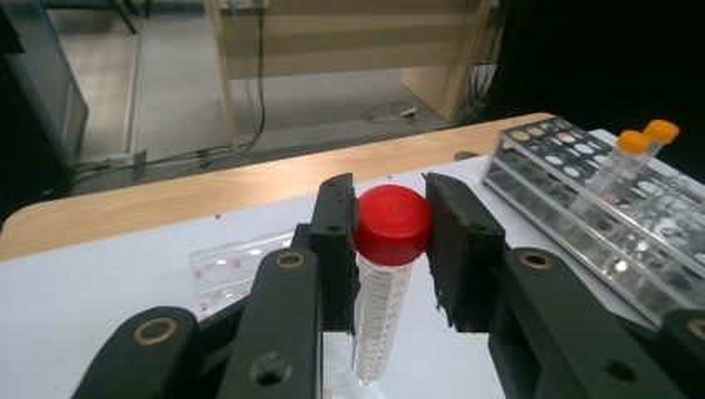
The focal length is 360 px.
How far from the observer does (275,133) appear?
1.786 m

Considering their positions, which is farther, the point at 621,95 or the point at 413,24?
the point at 413,24

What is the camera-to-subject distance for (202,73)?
226.0 cm

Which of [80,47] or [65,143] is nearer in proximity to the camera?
[65,143]

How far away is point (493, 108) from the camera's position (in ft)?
4.881

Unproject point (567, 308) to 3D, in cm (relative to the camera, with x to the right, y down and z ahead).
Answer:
(3.5, 1.8, 5.9)

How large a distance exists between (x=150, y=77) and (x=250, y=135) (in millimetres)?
959

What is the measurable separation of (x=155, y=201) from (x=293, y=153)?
127.9 centimetres

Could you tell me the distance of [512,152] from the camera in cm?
41.5

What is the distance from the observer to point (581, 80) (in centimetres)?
120.2

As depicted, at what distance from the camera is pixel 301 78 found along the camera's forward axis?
2.320 metres

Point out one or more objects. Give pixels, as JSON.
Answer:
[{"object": "red screw cap", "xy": [391, 225]}]

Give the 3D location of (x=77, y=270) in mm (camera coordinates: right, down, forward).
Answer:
(-232, 59, 302)

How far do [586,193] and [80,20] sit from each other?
3.748 metres

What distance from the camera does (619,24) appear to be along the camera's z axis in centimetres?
104.3

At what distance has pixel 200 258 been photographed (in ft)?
0.768

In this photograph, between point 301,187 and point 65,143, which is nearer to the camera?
point 301,187

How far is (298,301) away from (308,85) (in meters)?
2.330
